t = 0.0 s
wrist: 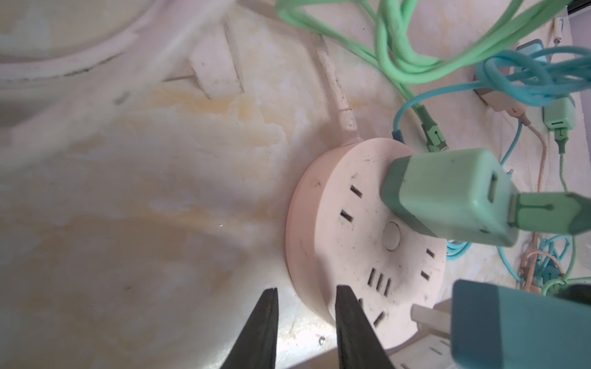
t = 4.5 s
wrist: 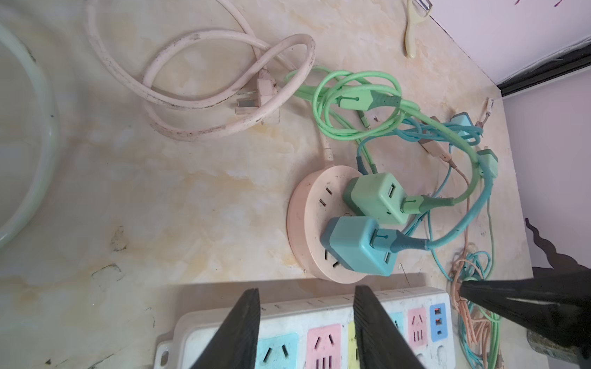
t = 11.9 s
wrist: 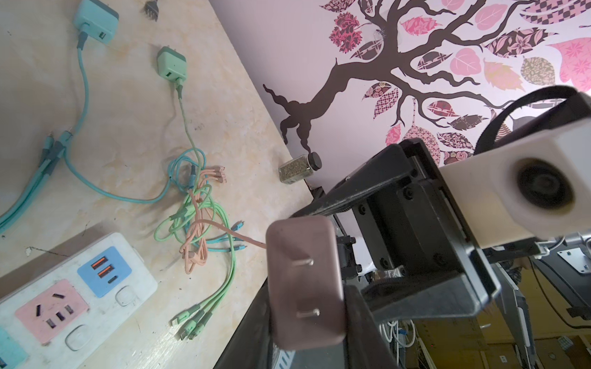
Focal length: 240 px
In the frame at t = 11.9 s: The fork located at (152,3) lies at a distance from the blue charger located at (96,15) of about 6.2 in.
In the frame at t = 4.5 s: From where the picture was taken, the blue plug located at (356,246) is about 6.6 in away.
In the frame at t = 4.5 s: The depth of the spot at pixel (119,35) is 6.5 in.
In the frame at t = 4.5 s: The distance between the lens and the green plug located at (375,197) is 7.5 in.
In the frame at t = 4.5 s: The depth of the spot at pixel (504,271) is 18.4 in.
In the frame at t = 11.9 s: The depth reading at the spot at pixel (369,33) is 22.2 in.
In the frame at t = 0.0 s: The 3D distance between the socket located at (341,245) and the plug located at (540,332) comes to 2.6 in.
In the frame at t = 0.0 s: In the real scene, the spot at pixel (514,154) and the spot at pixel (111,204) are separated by 15.5 in, point to point.
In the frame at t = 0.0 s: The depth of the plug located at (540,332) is 2.7 in.
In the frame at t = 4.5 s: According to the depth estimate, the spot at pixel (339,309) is 8.0 in from the camera.
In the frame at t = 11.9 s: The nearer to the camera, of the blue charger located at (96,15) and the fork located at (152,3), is the blue charger.
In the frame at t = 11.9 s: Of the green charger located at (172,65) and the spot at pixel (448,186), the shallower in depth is the spot at pixel (448,186).
